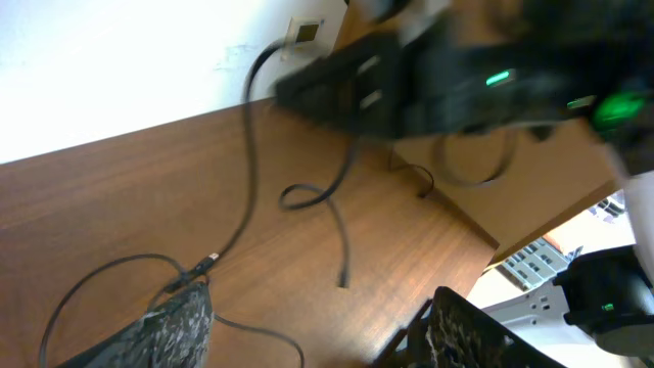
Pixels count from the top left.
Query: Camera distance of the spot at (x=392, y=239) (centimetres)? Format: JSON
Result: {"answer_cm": 84.6}
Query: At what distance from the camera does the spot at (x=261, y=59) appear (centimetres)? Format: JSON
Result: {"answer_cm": 92.2}
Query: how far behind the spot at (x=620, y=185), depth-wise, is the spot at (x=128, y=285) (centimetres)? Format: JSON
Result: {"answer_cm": 31.3}
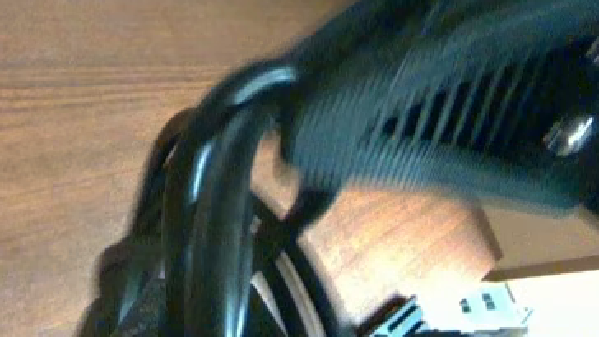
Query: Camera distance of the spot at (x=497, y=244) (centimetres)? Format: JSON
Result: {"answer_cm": 103.4}
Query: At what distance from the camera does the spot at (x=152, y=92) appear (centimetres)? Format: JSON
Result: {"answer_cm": 53.0}
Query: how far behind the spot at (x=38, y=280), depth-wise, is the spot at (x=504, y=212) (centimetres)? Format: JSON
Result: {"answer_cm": 63.1}
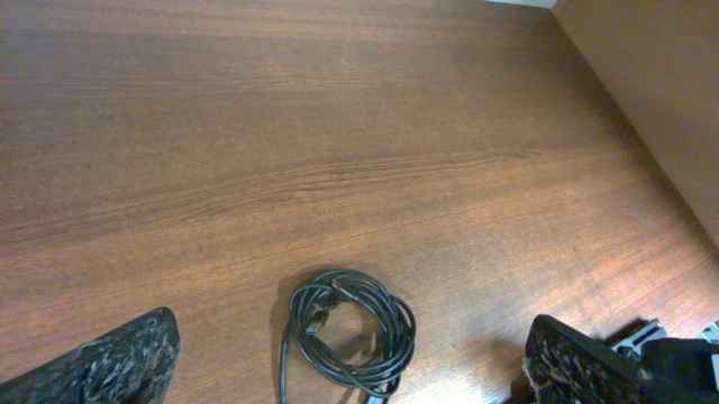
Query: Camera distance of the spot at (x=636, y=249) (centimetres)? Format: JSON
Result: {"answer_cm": 66.7}
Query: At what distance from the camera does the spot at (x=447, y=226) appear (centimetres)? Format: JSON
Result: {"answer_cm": 52.5}
